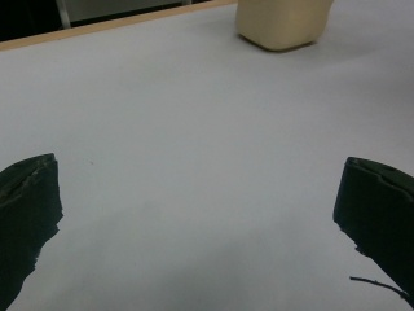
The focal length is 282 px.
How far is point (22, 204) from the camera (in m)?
0.07
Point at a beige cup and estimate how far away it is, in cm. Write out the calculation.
Position in the image: (284, 22)
Edge pixels: (236, 25), (325, 25)
Apparent span = 325 - 236 = 89 px
Actual span: about 9.7 cm
Distance = focal length * actual span / apparent span = 282 * 9.7 / 89 = 30.7 cm
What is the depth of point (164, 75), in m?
0.28
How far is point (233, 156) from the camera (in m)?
0.20
